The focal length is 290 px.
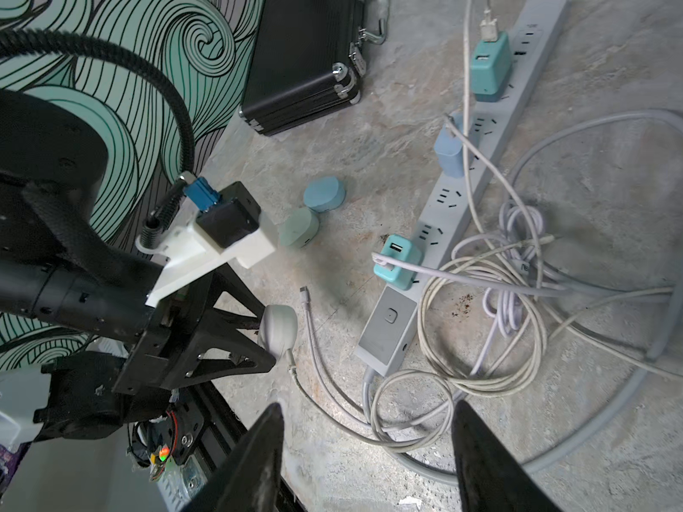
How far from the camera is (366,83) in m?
0.46

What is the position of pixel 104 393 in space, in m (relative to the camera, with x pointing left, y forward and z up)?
(0.291, 0.379, -0.159)

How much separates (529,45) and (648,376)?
12.98 inches

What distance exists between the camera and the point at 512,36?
324mm

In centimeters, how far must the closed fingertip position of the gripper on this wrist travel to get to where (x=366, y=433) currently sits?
24.5

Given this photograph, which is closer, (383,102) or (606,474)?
(606,474)

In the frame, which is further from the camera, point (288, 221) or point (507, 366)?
point (288, 221)

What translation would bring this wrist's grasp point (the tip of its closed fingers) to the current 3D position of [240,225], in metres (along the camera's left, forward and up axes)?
(0.072, 0.096, 0.069)

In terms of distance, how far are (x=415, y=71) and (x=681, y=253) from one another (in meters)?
0.36

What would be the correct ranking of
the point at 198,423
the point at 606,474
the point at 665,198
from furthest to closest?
1. the point at 198,423
2. the point at 665,198
3. the point at 606,474

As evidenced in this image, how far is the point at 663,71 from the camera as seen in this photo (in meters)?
0.26

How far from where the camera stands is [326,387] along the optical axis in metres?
0.34

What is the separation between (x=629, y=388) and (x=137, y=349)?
1.174 feet

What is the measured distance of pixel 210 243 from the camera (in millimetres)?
192

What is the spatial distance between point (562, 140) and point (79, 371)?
613 mm

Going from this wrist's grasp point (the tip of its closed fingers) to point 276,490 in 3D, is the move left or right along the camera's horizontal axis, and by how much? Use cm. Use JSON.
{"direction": "left", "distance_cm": 2.7}

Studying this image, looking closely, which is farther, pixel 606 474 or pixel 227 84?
pixel 227 84

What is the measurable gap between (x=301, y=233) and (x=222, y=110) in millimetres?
434

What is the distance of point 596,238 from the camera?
0.825 ft

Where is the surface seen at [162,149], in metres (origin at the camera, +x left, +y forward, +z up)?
(0.362, 0.611, 0.202)

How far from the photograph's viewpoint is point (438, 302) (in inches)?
12.10

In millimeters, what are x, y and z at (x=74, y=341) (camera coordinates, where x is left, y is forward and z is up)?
(551, 637, -165)

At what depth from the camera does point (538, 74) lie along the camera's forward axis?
1.031 feet

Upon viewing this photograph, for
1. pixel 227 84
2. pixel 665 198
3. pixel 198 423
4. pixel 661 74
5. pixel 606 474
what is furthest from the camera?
pixel 227 84

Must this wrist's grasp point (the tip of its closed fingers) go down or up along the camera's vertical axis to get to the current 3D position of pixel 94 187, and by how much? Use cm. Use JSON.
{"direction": "up", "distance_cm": 8.4}

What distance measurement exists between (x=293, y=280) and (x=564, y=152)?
350mm

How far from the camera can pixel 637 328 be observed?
0.22 meters
